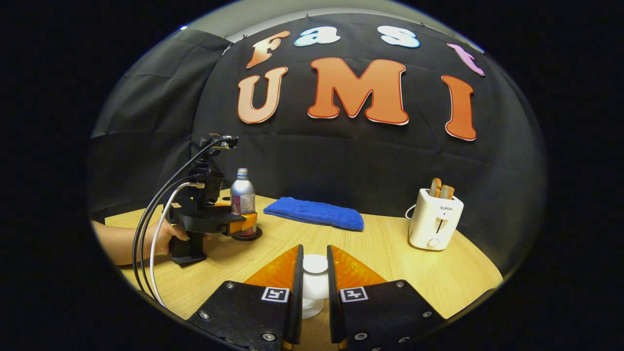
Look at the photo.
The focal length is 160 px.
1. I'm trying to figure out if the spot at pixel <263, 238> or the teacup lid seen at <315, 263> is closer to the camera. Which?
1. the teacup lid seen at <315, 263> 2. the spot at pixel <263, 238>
1
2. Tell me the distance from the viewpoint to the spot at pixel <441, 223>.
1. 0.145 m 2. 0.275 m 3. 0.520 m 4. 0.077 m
2
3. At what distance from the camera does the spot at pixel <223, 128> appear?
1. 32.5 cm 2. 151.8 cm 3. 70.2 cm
3
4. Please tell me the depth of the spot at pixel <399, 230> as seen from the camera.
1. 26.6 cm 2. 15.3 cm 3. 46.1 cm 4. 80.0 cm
3
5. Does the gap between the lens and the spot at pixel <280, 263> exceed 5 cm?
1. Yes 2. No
1
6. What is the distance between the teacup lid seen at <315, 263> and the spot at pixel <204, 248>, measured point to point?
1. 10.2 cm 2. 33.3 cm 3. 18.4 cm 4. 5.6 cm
2
